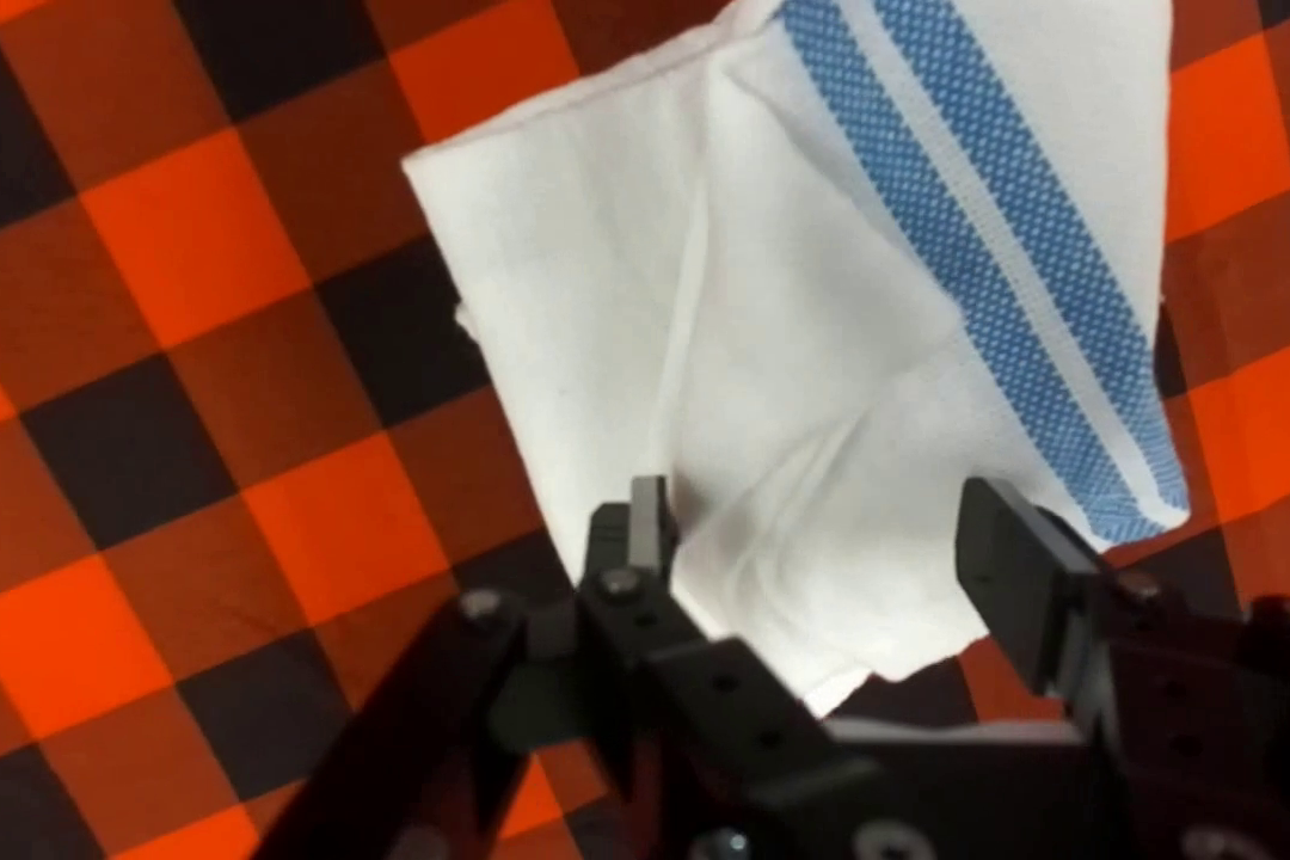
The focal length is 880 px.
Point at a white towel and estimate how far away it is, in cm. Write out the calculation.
Location: (797, 237)
Endpoints: (525, 459), (1163, 202)
Span in pixels = √((1163 - 525)² + (459 - 202)²) = 688 px
True span ≈ 13.6 cm
Distance = focal length × true span / span in pixels = 880 × 13.6 / 688 = 17.4 cm
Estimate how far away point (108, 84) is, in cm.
20.9
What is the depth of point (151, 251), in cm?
21.7
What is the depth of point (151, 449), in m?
0.23
